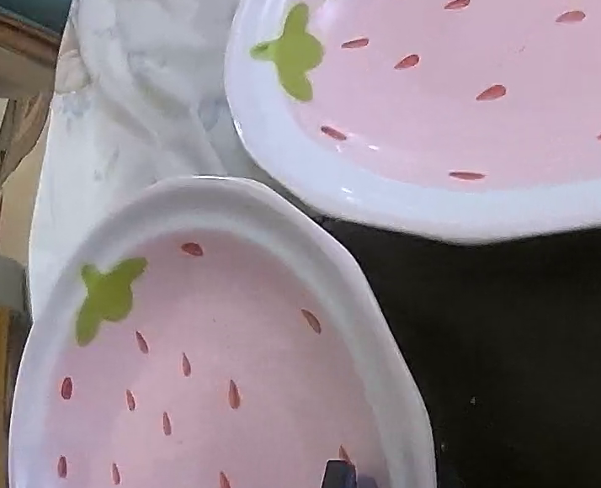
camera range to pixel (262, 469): 14.0 centimetres
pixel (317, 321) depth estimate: 13.4 centimetres
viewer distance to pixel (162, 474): 16.5 centimetres
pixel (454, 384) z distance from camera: 12.1 centimetres
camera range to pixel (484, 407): 11.4 centimetres
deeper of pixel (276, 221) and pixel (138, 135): pixel (138, 135)
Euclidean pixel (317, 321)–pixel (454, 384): 3.9 centimetres
